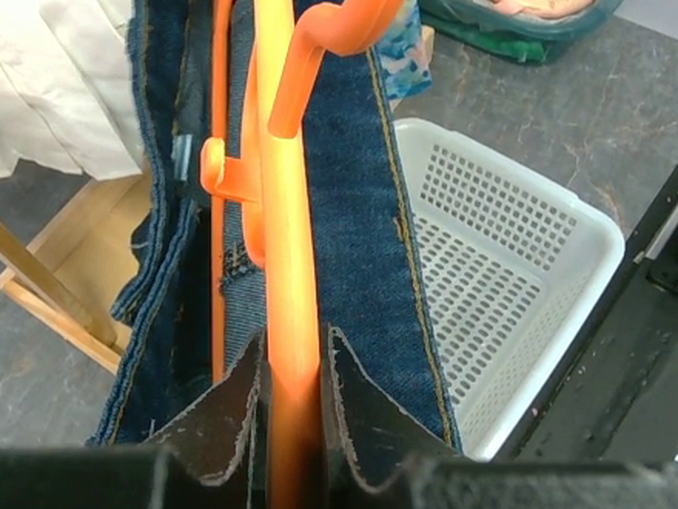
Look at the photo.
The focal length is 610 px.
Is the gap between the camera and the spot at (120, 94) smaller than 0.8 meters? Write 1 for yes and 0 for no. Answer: 1
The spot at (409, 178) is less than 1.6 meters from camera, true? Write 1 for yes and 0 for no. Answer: 1
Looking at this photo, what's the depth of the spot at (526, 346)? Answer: 0.591 meters
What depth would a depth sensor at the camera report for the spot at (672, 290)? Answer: 0.640 meters
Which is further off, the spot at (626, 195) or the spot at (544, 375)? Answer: The spot at (626, 195)
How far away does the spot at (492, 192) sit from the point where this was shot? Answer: 0.632 meters
